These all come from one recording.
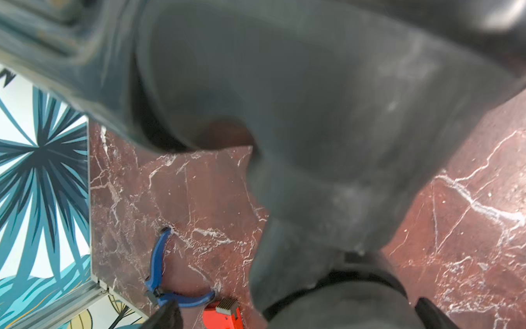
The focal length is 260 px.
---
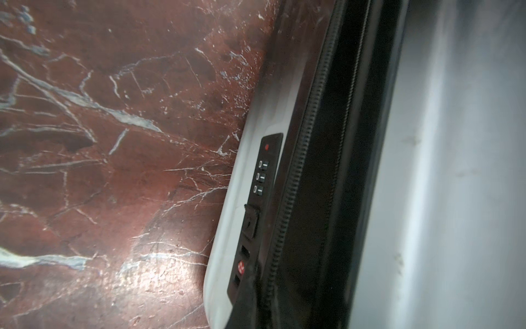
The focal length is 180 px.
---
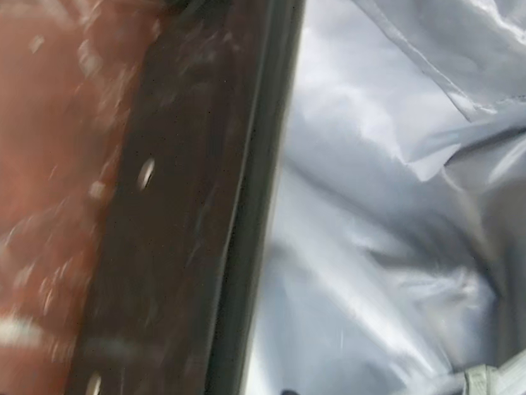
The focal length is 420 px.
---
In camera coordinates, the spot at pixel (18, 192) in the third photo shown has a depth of 18.8 cm.
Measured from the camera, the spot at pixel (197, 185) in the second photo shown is 17.2 cm away.
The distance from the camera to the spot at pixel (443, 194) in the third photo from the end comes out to 22.7 cm.
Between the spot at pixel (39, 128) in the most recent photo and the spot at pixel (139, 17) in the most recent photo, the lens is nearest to the spot at pixel (39, 128) in the most recent photo.
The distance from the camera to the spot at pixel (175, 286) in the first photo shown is 45.7 cm.
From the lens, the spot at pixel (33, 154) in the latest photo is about 19.4 cm away.
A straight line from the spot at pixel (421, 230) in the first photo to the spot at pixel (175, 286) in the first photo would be 38.8 cm long.
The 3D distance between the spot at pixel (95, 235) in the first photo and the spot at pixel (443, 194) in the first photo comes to 58.2 cm.
